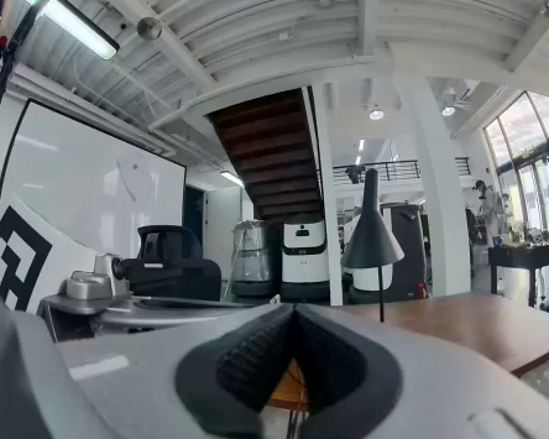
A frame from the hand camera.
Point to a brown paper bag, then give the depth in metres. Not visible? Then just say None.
None

